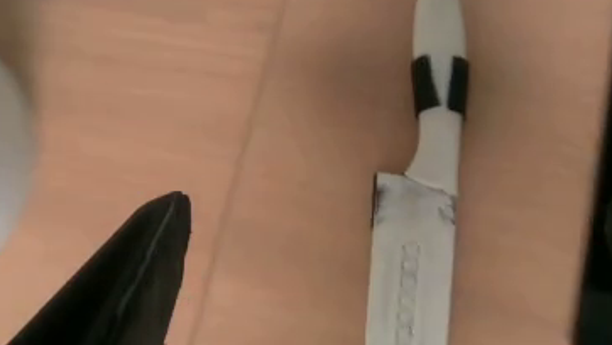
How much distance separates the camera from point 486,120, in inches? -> 12.7 in.
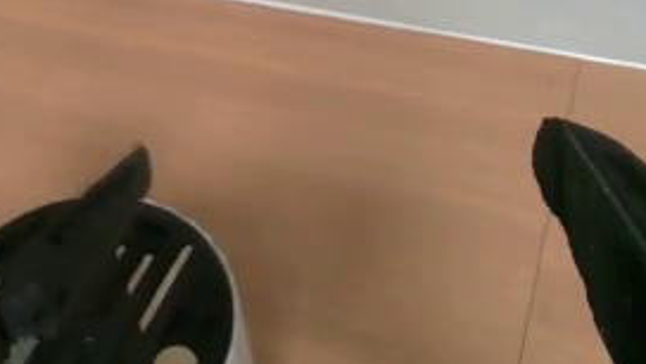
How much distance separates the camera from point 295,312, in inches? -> 23.3 in.
